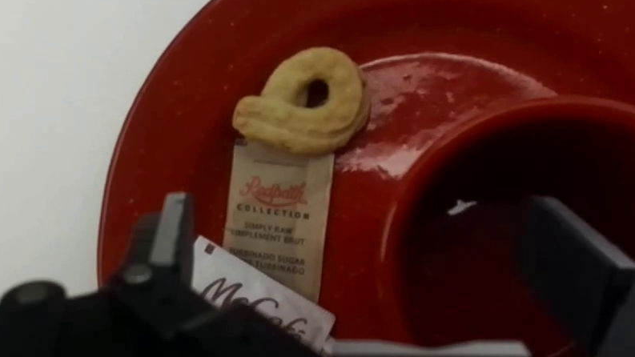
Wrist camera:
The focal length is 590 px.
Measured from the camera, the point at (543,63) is 23.8cm away.
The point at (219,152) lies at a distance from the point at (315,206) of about 4.5cm.
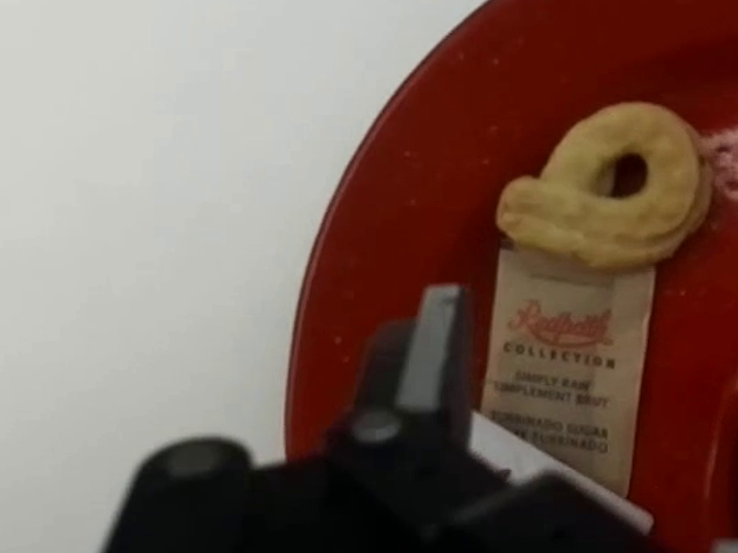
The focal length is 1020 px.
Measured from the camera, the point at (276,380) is 30.5cm away.
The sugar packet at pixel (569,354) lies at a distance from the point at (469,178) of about 5.3cm.
